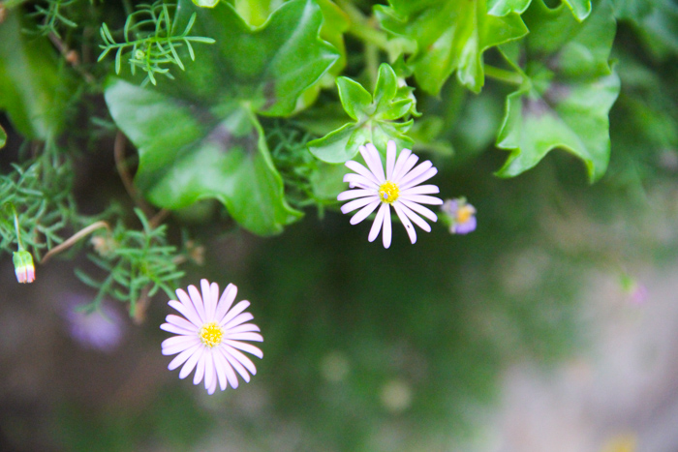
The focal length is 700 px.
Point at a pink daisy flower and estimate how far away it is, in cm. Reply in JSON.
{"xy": [211, 336], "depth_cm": 15.0}
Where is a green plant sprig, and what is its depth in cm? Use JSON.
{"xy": [134, 264], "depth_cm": 17.6}
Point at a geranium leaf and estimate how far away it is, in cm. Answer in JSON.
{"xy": [200, 156], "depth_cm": 17.4}
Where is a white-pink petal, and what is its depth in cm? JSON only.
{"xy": [421, 199], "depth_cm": 14.8}
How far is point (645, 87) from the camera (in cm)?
22.9
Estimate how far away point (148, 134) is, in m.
0.168
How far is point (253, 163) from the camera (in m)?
0.170
